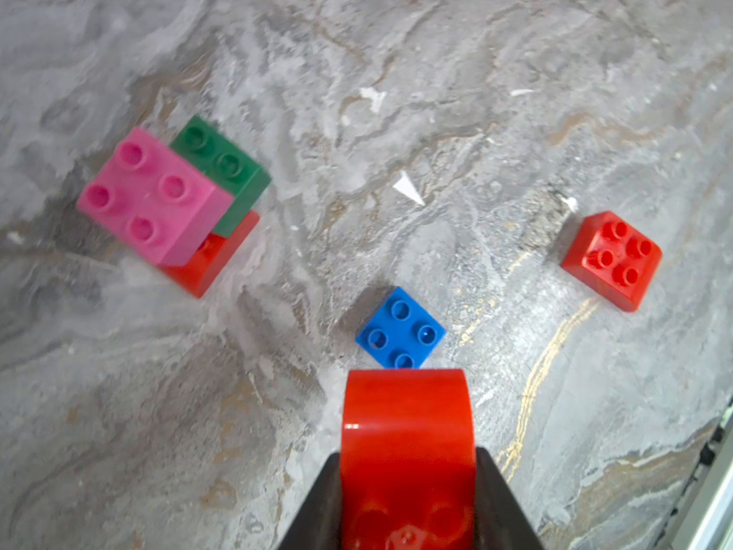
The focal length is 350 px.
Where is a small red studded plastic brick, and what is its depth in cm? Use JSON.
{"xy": [611, 258], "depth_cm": 18.1}
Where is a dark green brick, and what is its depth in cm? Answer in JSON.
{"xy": [214, 159], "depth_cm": 13.7}
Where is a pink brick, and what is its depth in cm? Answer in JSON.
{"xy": [151, 199], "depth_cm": 11.6}
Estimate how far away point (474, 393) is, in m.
0.187
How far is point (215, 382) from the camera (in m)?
0.169
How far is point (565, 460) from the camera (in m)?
0.192
